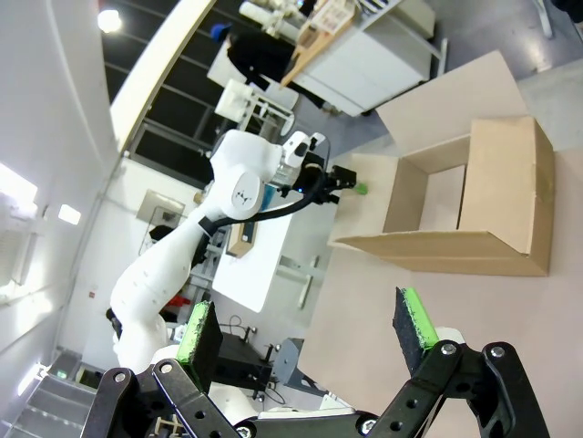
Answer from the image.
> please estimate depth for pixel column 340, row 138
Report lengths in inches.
129.6
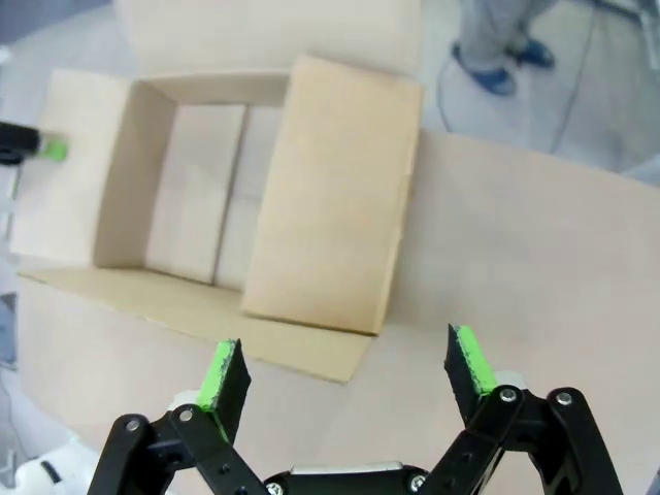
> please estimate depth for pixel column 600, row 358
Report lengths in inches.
14.4
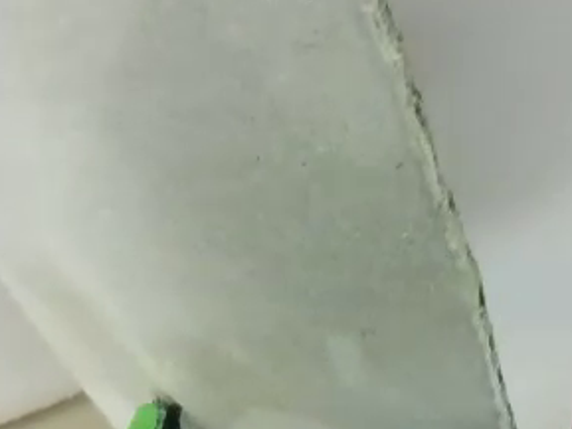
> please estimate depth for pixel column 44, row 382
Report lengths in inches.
11.6
